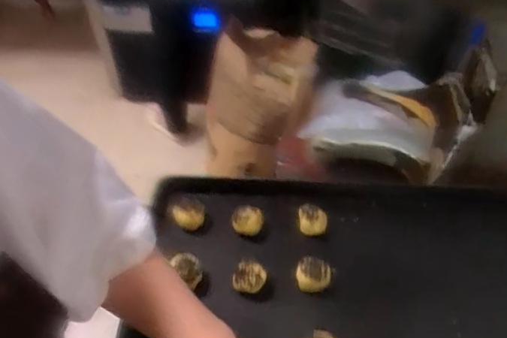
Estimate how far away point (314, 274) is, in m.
0.570
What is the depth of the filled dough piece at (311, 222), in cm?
64.1
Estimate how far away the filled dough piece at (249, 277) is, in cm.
58.2
